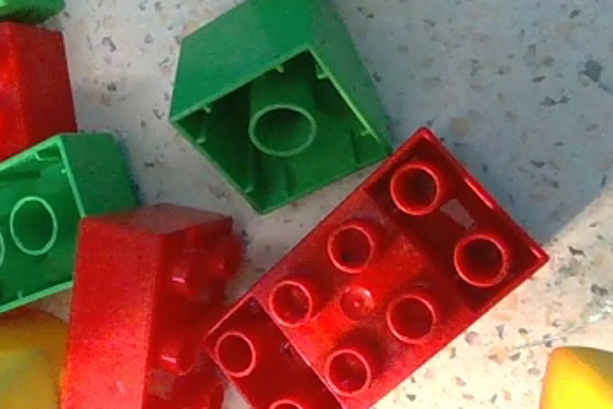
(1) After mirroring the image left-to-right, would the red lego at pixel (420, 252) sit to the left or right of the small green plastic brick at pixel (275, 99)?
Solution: left
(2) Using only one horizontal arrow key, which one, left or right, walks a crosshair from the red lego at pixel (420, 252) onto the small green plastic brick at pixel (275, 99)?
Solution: left
